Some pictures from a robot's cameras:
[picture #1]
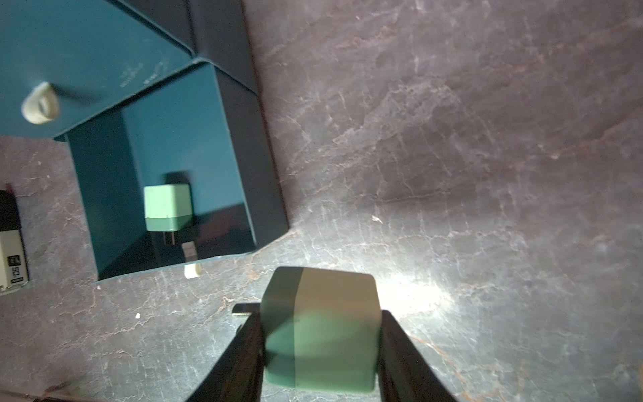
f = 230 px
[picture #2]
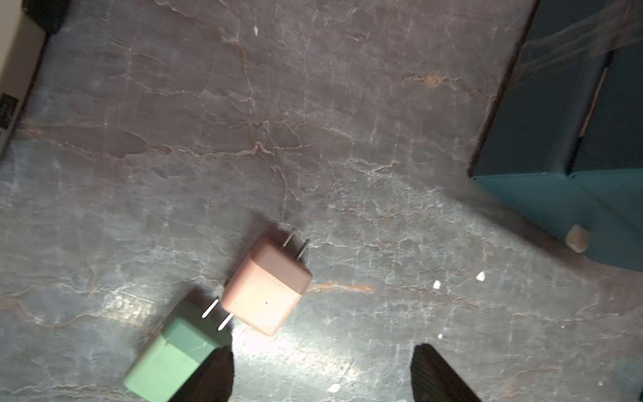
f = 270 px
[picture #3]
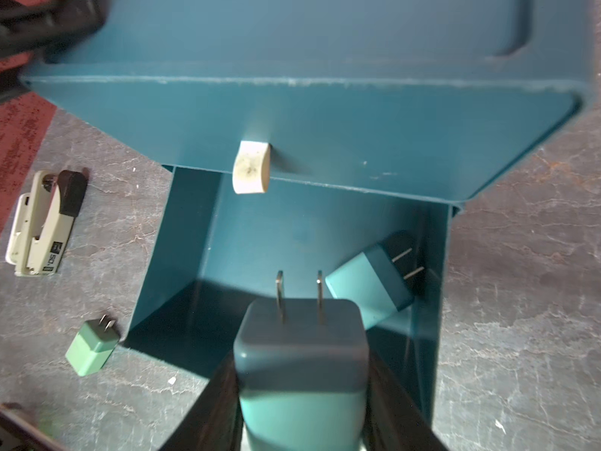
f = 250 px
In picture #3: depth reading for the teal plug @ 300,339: 73mm
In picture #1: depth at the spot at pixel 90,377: 327mm
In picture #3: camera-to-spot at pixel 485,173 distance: 86mm
